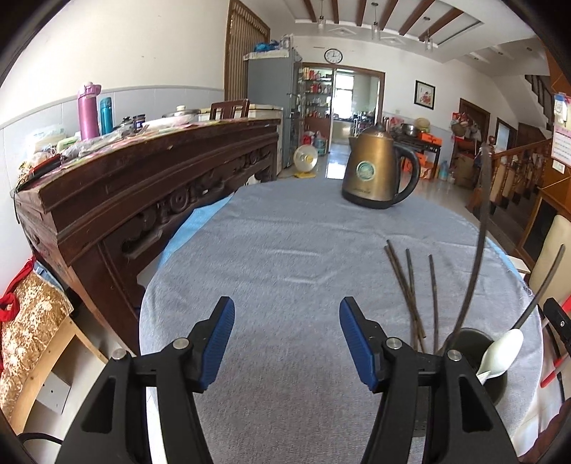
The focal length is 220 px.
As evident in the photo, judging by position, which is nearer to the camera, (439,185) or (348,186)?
(348,186)

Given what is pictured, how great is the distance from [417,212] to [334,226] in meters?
0.31

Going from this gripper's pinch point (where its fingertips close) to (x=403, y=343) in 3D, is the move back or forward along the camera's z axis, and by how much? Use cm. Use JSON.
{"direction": "back", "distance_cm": 6.1}

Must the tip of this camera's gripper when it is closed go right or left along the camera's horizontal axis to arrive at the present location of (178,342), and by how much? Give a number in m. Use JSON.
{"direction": "left", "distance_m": 0.040}

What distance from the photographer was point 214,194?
55.3cm

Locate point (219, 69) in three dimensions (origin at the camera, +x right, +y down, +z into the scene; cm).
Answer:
(-72.5, -194.9, 176.2)

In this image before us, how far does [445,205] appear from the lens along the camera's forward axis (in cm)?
240.0

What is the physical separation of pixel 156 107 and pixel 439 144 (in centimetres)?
427.5

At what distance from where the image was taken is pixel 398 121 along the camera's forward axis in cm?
348.6

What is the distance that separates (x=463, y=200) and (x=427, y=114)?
2.04 m

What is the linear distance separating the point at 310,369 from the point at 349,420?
73 mm

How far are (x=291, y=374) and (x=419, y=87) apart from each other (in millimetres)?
5209

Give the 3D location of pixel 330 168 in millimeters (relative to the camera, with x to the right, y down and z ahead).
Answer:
(691, -1167, 3163)

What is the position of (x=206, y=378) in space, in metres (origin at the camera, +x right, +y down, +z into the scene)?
(-0.027, 0.046, 0.062)

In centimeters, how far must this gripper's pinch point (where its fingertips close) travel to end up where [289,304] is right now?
16.0

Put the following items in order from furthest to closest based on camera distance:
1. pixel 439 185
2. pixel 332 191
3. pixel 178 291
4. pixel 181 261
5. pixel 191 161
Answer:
pixel 439 185
pixel 332 191
pixel 191 161
pixel 181 261
pixel 178 291

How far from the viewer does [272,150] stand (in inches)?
36.78

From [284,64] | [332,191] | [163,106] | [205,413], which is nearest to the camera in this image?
[205,413]

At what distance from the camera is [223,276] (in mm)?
322

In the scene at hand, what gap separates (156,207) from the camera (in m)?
0.37

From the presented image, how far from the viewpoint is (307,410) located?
16.8 cm

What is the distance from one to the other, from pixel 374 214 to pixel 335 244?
0.20 m

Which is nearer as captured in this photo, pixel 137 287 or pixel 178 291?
pixel 178 291

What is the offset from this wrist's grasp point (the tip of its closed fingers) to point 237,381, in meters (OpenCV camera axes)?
(-0.049, 0.106, 0.060)

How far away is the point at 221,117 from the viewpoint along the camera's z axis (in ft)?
4.31

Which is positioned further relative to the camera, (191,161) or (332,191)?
(332,191)

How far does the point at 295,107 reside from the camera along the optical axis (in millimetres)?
2812
